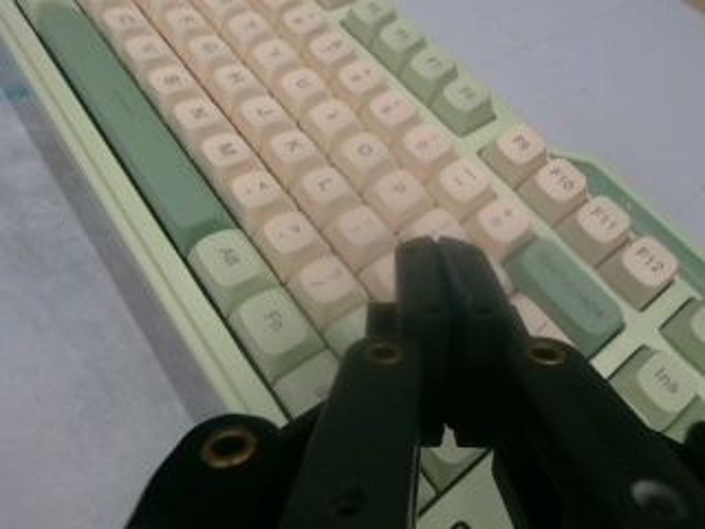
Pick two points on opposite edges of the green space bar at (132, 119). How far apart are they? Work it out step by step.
Real size ≈ 1.7 cm
Endpoints: (106, 137), (150, 107)
Size in the image = √((150 - 106)² + (137 - 107)²) = 53 px
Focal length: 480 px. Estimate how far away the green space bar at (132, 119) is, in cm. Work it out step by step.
Distance from the camera = focal length · real size / size in the image = 480 · 1.7 / 53 = 15.4 cm
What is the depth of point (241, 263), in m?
0.134
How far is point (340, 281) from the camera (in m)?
0.135
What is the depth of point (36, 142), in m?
0.177
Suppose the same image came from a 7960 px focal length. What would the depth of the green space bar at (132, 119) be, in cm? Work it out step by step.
Distance from the camera = focal length · real size / size in the image = 7960 · 1.7 / 53 = 255.3 cm
